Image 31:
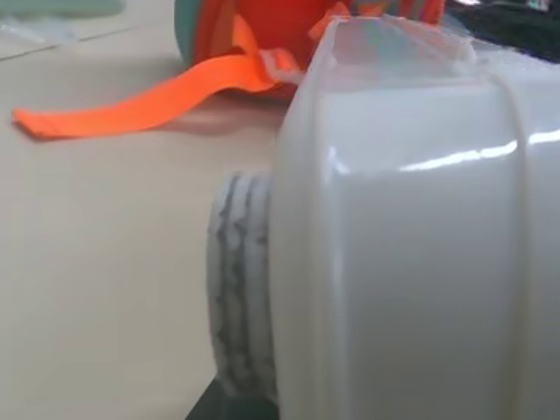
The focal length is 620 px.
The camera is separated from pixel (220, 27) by 45.4 centimeters.
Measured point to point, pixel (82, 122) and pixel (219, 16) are 14.7 centimeters apart.
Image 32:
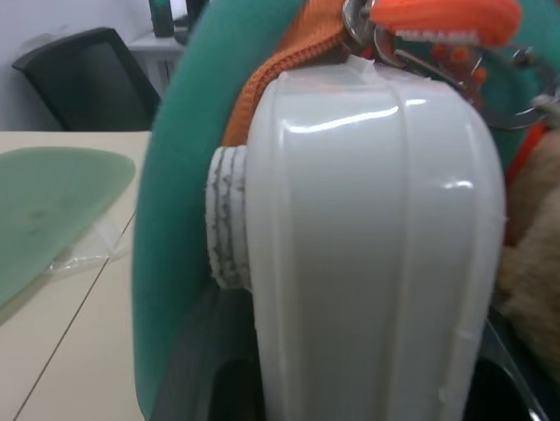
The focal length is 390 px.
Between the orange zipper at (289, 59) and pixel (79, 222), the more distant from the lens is pixel (79, 222).
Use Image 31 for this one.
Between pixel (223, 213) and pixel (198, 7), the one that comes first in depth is pixel (223, 213).
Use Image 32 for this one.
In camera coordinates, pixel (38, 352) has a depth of 30.7 centimeters.
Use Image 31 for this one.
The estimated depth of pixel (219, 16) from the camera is 45.1 centimeters.
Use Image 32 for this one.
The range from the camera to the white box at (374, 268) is 5.8 centimeters.
